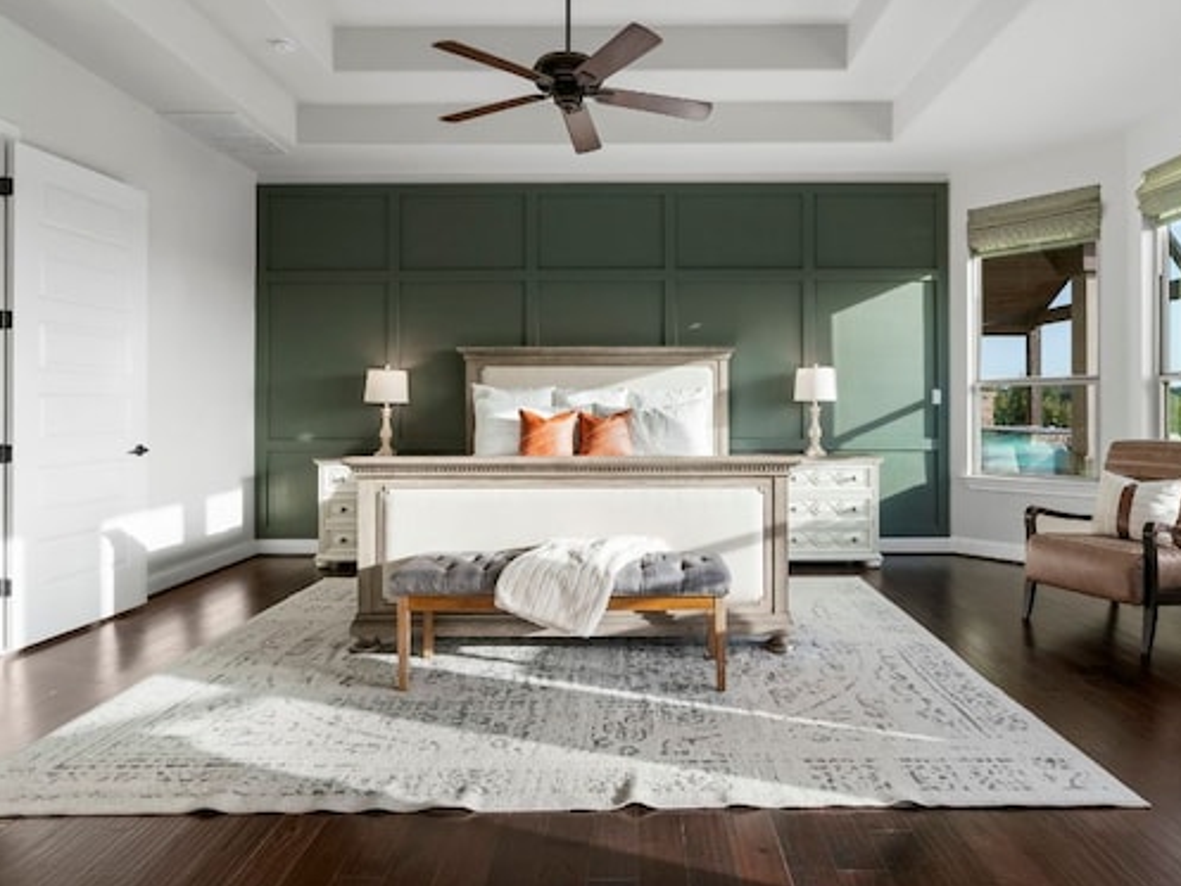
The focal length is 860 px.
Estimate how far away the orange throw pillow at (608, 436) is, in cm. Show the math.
Edges: (577, 433), (632, 433)
Physical size: about 33.8 cm
Apparent size = 632 - 577 = 55 px
Depth = focal length * physical size / apparent size = 860 * 33.8 / 55 = 528.5 cm
